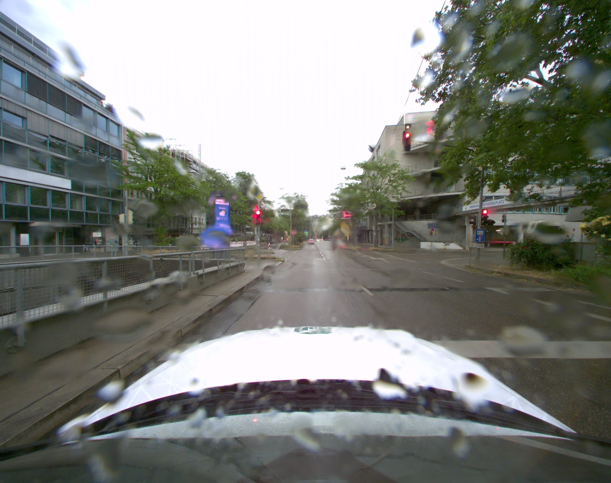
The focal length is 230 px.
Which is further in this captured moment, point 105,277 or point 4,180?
point 4,180

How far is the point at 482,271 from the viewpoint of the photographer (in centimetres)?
1093

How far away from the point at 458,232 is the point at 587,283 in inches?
1316

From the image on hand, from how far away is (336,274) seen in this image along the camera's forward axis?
35.1ft

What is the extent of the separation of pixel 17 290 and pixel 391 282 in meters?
8.59

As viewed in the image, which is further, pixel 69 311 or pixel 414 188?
pixel 414 188

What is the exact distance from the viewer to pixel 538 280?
26.9ft

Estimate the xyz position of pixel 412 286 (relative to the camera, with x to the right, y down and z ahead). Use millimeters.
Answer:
(3429, 1537, 7607)

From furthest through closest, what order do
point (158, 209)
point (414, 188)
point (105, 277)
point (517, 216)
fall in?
point (414, 188) > point (517, 216) > point (158, 209) > point (105, 277)

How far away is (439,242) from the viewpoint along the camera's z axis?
35.9m

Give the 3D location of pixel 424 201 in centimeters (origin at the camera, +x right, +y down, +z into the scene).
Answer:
(2159, -708, 4292)

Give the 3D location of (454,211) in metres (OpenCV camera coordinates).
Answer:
(20.70, -4.02, 32.68)

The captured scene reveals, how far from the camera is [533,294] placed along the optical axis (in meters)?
6.30

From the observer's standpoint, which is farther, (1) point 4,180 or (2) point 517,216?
(2) point 517,216

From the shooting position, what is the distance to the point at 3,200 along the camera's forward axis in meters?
17.4

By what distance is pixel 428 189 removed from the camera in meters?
41.1

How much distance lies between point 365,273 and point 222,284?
636 centimetres

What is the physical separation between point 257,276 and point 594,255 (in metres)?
11.2

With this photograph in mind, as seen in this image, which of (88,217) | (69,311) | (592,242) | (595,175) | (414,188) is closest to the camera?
(592,242)

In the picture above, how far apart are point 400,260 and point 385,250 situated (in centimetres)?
1452

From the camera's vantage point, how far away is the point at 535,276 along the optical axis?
844 centimetres

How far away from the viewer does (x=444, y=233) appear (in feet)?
123

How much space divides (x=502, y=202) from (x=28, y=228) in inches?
1747
